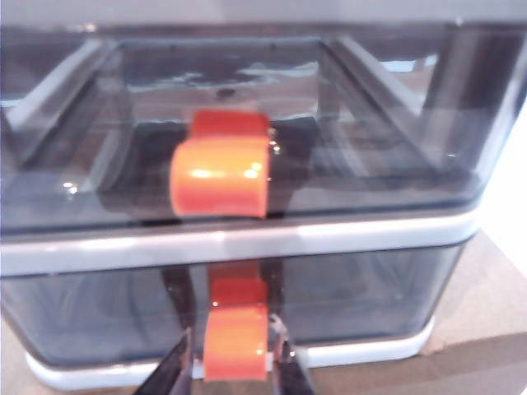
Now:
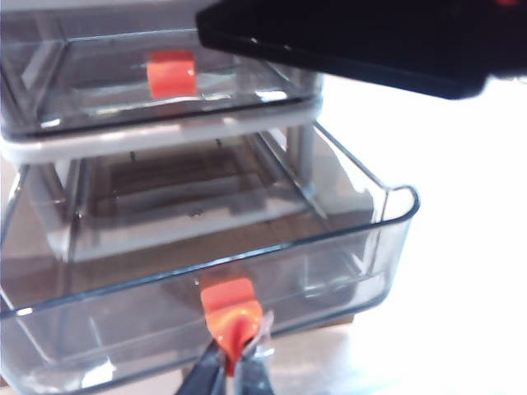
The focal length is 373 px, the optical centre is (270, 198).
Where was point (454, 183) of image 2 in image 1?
out of view
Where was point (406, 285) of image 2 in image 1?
out of view
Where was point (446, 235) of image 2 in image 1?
out of view
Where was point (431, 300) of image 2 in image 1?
out of view
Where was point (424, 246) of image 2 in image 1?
out of view
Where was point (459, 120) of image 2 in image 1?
out of view
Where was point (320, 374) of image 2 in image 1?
out of view
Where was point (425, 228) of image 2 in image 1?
out of view
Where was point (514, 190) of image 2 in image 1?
out of view
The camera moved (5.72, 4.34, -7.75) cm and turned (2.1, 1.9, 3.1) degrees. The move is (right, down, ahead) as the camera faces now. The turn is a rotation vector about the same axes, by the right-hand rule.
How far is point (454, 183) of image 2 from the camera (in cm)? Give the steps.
Match in image 1: out of view, so can't triangulate
Estimated depth: about 38.9 cm
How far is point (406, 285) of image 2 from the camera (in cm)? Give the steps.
Match in image 1: out of view, so can't triangulate
Estimated depth: about 27.4 cm
